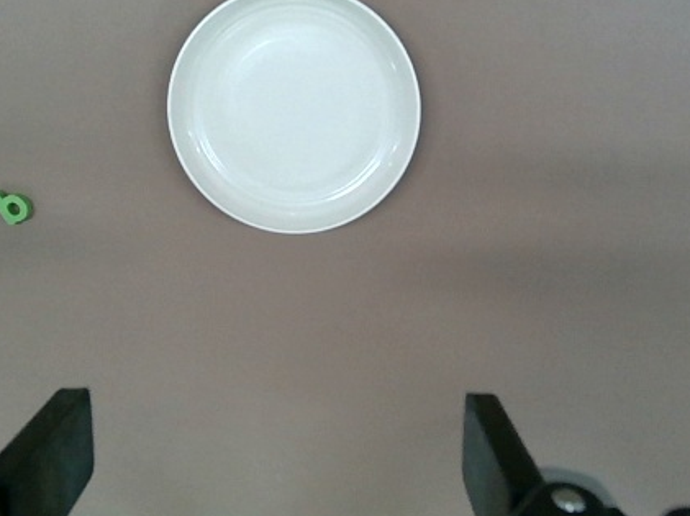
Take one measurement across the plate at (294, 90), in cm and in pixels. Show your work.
Actual span: about 19.8 cm
Opposite edges: (167, 108), (420, 108)
Span in pixels = 420 - 167 = 253 px
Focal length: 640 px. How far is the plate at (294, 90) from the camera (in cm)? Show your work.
Depth = focal length * actual span / span in pixels = 640 * 19.8 / 253 = 50.1 cm
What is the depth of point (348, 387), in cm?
58.5
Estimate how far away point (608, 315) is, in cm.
56.3
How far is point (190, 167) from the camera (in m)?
0.511
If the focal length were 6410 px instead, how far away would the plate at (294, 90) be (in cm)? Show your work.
Depth = focal length * actual span / span in pixels = 6410 * 19.8 / 253 = 501.7 cm
